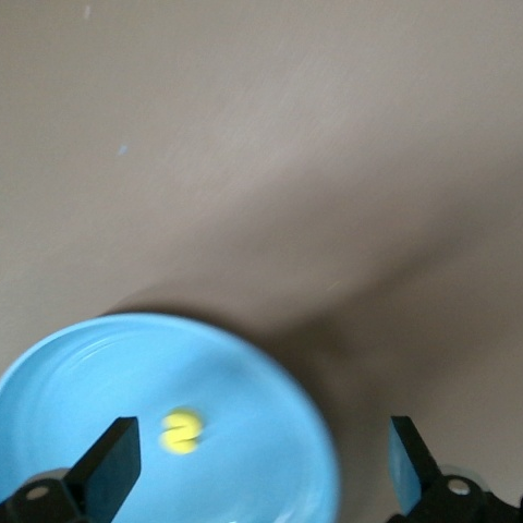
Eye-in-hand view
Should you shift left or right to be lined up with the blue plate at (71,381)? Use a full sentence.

Relative to the gripper, the blue plate at (71,381) is on the left.

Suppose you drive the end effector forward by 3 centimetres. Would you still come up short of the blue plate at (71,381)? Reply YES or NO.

YES

